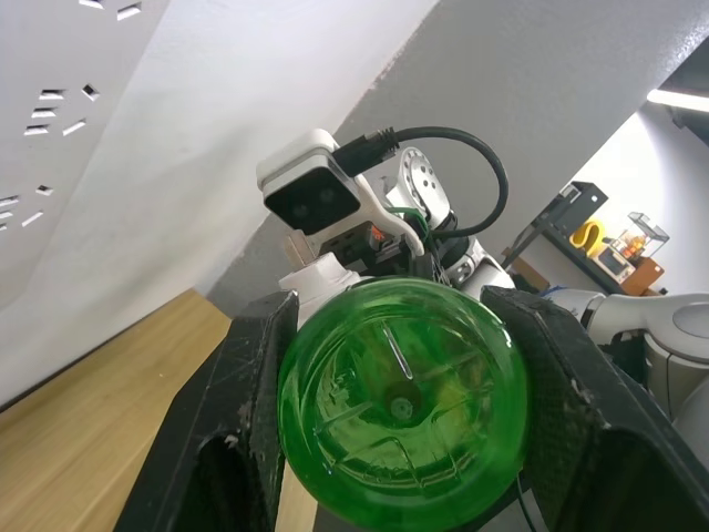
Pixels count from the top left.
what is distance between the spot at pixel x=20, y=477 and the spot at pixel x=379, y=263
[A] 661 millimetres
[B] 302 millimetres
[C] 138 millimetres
B
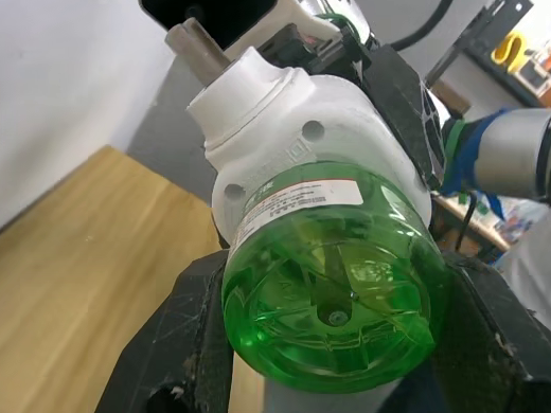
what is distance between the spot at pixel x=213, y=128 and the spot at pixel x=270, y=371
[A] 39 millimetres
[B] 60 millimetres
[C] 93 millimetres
B
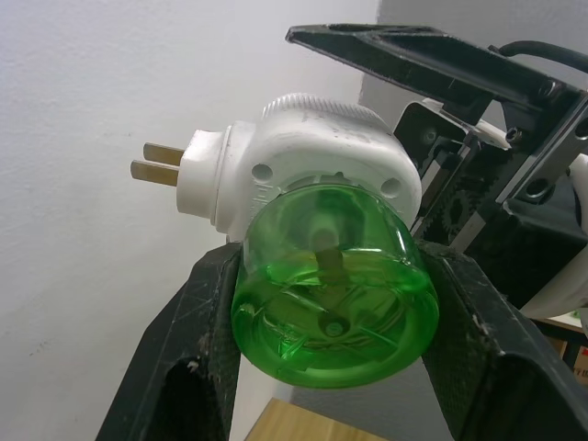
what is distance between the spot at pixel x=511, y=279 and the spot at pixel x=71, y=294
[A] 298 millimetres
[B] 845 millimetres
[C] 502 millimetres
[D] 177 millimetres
D
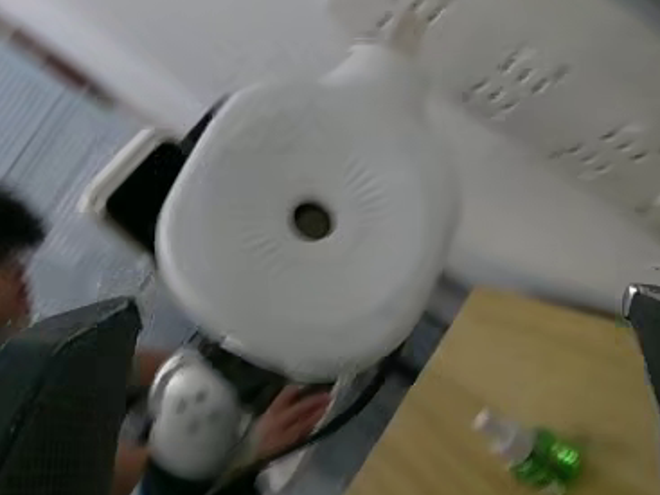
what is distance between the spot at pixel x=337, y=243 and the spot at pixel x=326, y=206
9 millimetres
